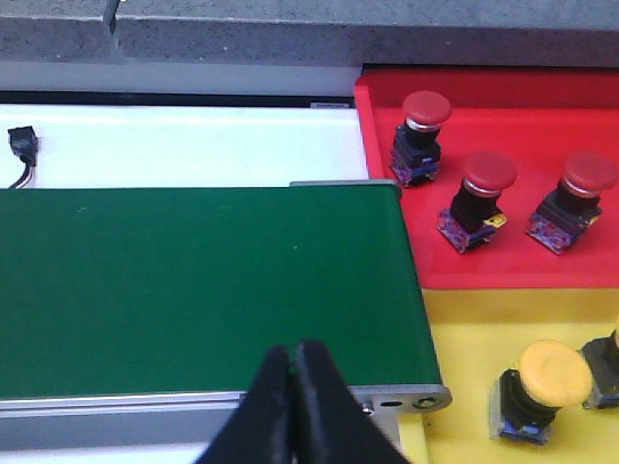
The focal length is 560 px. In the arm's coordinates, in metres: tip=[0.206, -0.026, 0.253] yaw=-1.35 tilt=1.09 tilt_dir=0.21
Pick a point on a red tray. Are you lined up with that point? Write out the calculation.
Red tray: at (523, 265)
Going straight down, the gripper lands: below the image
Gap right in the image ≈ 0.175 m
Gap up in the image ≈ 0.218 m
Image right, in the arm's axes = (cos(yaw), sin(yaw)) = (cos(-1.35), sin(-1.35)) = (0.219, -0.976)
Image up, in the arm's axes = (-sin(yaw), cos(yaw)) = (0.976, 0.219)
Move = gap right · image right + gap up · image up = 0.175 · (0.219, -0.976) + 0.218 · (0.976, 0.219) = (0.251, -0.123) m
Goal = tip + move = (0.206, -0.026) + (0.251, -0.123) = (0.457, -0.149) m
Length of the move = √(0.251² + (-0.123)²) = 0.280 m
Lined up (within 0.02 m)? 0.280 ≥ 0.02, so no
